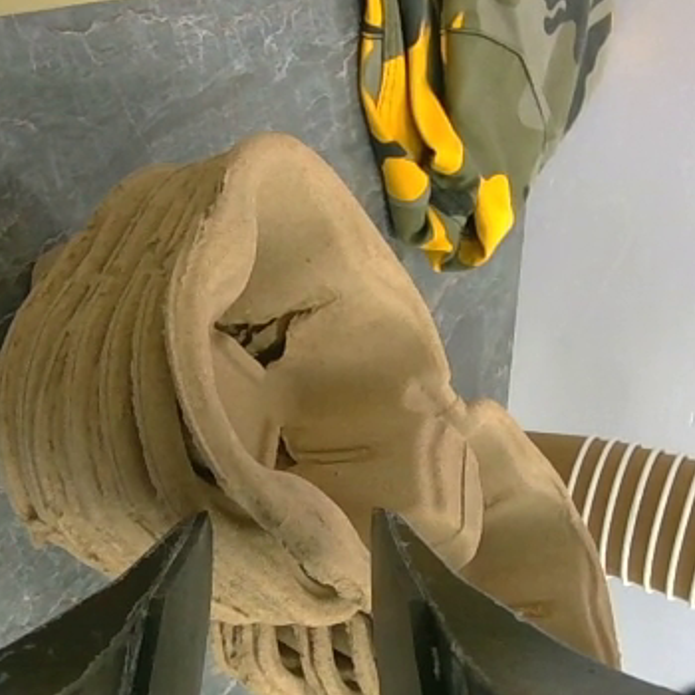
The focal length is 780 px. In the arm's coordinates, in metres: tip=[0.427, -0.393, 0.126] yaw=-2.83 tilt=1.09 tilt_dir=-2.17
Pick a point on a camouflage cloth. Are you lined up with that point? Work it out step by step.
Camouflage cloth: at (481, 46)
Where the gripper would land, going straight down: (259, 524)
Gap right in the image ≈ 0.286 m
Gap up in the image ≈ 0.131 m
Image right, in the arm's axes = (cos(yaw), sin(yaw)) = (cos(-2.83), sin(-2.83)) = (-0.952, -0.307)
Image up, in the arm's axes = (-sin(yaw), cos(yaw)) = (0.307, -0.952)
Move = gap right × image right + gap up × image up = 0.286 × (-0.952, -0.307) + 0.131 × (0.307, -0.952) = (-0.232, -0.213) m
New position = tip + move = (0.427, -0.393) + (-0.232, -0.213) = (0.195, -0.606) m
Distance to move = √((-0.232)² + (-0.213)²) = 0.315 m
Lined up (within 0.02 m)? 0.315 ≥ 0.02, so no
